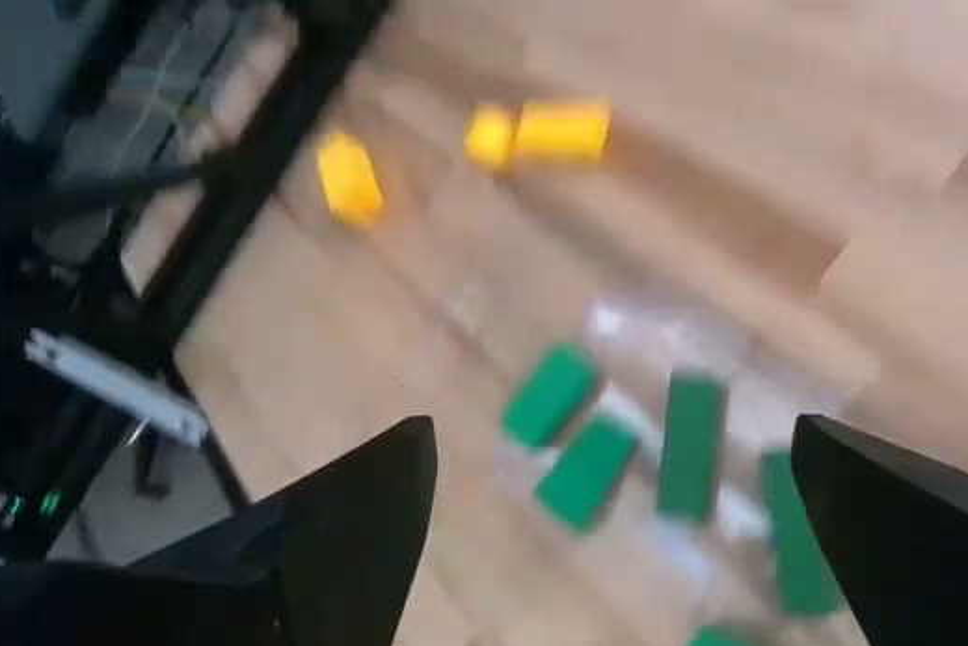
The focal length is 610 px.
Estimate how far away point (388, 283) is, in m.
0.47
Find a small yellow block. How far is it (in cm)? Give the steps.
Location: (343, 161)
Opposite edges: (334, 132), (362, 226)
Apparent size = √((362 - 334)² + (226 - 132)²) = 98 px
Actual size ≈ 8.3 cm
Distance = focal length × actual size / apparent size = 610 × 8.3 / 98 = 51.7 cm
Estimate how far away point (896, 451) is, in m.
0.09
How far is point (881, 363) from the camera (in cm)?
28.8
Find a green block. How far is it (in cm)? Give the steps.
Location: (576, 486)
Opposite edges: (556, 517), (625, 429)
Apparent size = √((625 - 556)² + (517 - 429)²) = 112 px
Actual size ≈ 6.2 cm
Distance = focal length × actual size / apparent size = 610 × 6.2 / 112 = 33.8 cm
